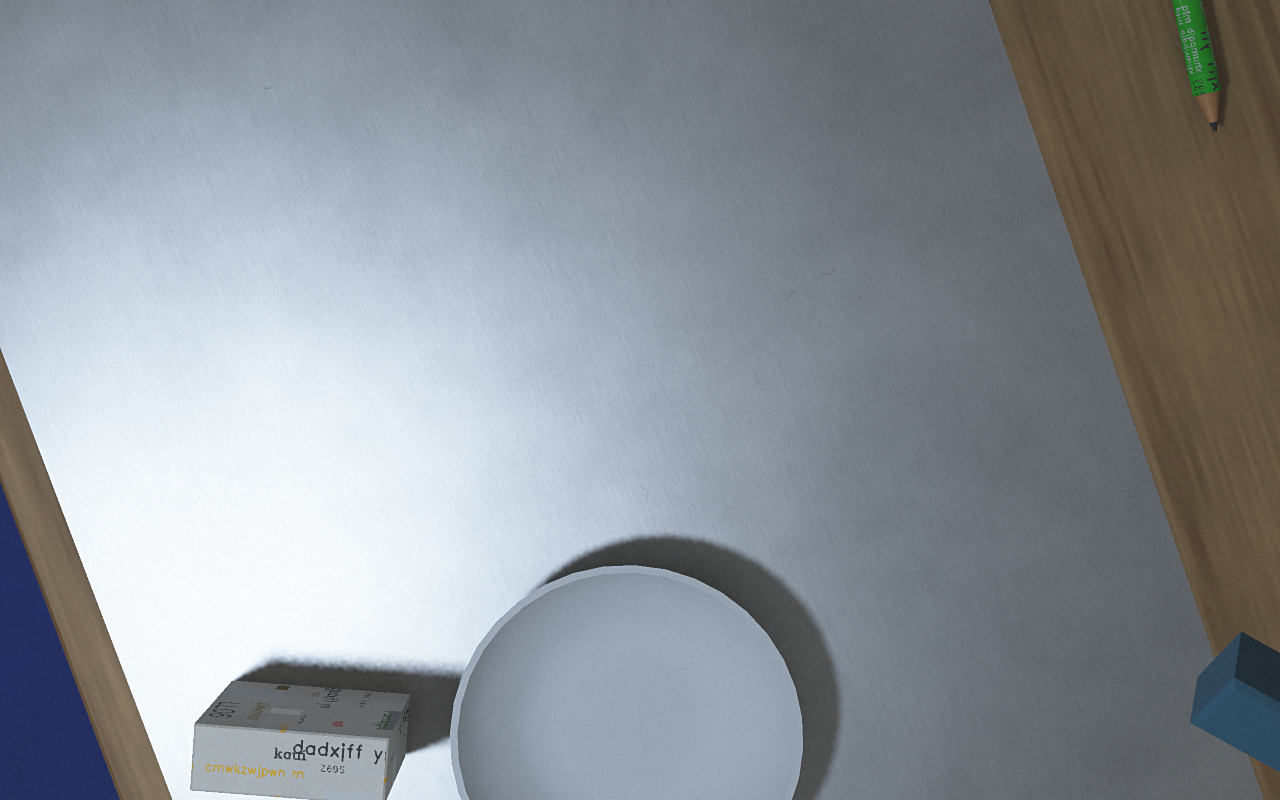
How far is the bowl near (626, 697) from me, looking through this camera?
Close to 960 millimetres.
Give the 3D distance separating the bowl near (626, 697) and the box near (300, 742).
Looks like 147 millimetres.
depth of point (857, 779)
Roughly 966 millimetres.
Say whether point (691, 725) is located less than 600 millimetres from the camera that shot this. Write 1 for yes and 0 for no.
0
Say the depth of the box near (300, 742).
Somewhere near 879 millimetres.
